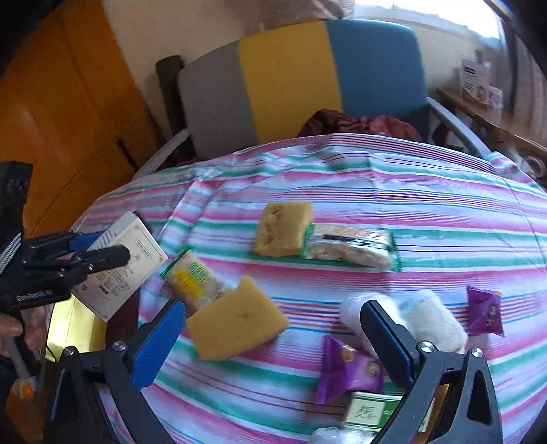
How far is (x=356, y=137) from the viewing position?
35.5 centimetres

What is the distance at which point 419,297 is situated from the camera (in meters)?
0.145

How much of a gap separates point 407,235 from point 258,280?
0.634 feet

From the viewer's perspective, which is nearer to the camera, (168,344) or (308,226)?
(168,344)

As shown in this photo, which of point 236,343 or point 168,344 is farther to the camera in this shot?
point 236,343

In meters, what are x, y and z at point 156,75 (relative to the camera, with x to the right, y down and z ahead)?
(-0.780, -1.102, 0.925)

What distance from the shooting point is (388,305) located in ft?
0.457

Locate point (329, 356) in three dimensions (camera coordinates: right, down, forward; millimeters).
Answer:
(45, 92, 143)

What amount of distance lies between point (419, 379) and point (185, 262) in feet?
0.871

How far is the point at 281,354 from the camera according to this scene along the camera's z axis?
0.592 ft

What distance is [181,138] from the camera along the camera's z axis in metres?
0.913

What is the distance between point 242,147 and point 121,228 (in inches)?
34.54

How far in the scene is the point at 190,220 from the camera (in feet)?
1.176

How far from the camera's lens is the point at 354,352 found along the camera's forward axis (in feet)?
0.442

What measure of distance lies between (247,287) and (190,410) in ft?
0.494

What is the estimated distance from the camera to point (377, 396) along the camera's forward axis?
110 millimetres

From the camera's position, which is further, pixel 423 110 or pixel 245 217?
pixel 423 110
